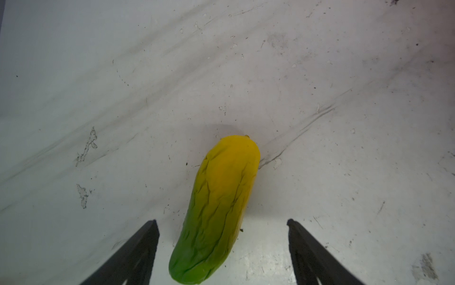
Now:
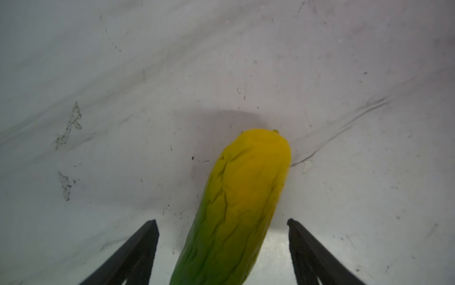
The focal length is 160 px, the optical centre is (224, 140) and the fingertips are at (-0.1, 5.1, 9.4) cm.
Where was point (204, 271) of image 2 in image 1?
[195, 245]
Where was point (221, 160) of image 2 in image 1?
[205, 160]
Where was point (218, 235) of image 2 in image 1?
[204, 215]
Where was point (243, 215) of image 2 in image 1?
[221, 197]
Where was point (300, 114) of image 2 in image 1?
[268, 122]
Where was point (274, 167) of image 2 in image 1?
[242, 161]
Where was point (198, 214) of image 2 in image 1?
[190, 203]
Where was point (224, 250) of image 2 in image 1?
[209, 226]
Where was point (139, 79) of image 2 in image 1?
[143, 105]
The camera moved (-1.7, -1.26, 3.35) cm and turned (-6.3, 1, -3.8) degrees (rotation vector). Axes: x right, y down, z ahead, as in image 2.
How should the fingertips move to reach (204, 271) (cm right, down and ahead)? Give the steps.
Same point in image 1: (195, 245)
Lens distortion: small
With the camera's turn undone = (195, 245) rotated by (6.3, -1, 3.8) degrees = (188, 220)
Parallax in y = 220 - 271 = -51 px
Pixels from centre = 220 - 140 = 80 px
Depth = (focal length · move down - pixels from centre · move ahead) / parallax = (160 · (-1.26) - 80 · 3.35) / (-51) = (-201.6 - 268) / (-51) = -469.6 / (-51) = 9.2 cm
Right of the camera ≈ -1.1 cm
Down from the camera ≈ 7.0 cm
From the fingertips = (right, down, depth) - fingertips = (-1.1, 7.0, 9.2) - (-0.1, 5.1, 9.4) = (-1.0, 1.9, -0.2) cm
Between the fingers? maybe
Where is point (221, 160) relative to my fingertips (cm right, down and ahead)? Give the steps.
Same point in image 1: (205, 160)
Lens distortion: small
With the camera's turn undone = (205, 160) rotated by (6.3, -1, 3.8) degrees = (202, 141)
Parallax in x = 202 - 221 = -19 px
Pixels from centre = 202 - 224 = -22 px
Depth = (focal length · move right - pixels from centre · move ahead) / parallax = (160 · (-1.7) - (-22) · 3.35) / (-19) = (-272 - (-73.7)) / (-19) = -198.3 / (-19) = 10.4 cm
Right of the camera = (x - centre x) · depth / focal length = (221 - 224) · 10.4 / 160 = -0.2 cm
Down from the camera = (y - centre y) · depth / focal length = (160 - 140) · 10.4 / 160 = 1.3 cm
From the fingertips = (right, down, depth) - fingertips = (-0.2, 1.3, 10.4) - (-0.1, 5.1, 9.4) = (-0.1, -3.8, 1.0) cm
Between the fingers? no
